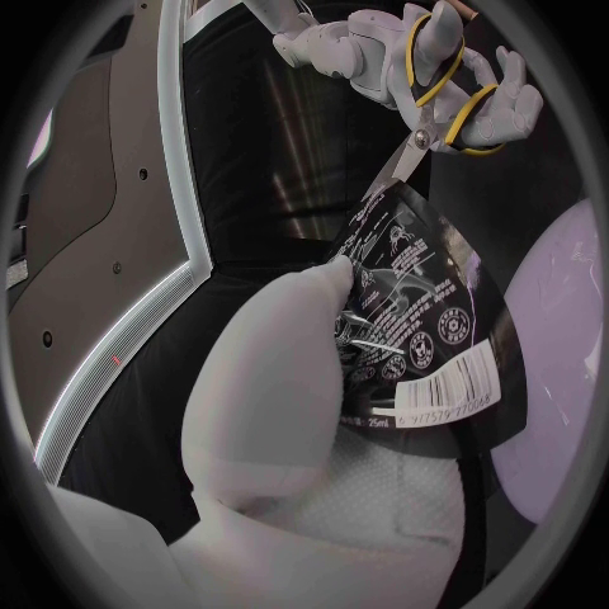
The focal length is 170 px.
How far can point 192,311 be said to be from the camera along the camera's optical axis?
119.3 cm

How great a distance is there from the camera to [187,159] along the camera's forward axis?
1.045 m

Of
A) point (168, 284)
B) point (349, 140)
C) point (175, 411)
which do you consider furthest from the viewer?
point (168, 284)

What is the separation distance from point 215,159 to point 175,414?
1414 millimetres

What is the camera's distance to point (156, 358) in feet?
2.784

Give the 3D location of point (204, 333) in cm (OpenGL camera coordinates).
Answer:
(-66.1, -14.7, -100.1)

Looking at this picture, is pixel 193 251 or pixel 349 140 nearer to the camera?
pixel 349 140

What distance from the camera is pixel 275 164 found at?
1.008m

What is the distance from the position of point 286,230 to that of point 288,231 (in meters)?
0.021

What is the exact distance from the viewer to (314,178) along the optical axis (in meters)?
1.002

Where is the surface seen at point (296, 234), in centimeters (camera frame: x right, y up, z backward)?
(-7.6, 42.6, -124.7)

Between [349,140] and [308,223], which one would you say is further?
[308,223]

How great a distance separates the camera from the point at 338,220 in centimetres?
110.2

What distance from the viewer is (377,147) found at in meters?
0.792

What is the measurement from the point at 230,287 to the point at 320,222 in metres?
0.855

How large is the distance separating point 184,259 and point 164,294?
0.317m

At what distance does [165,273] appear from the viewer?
112.2 cm
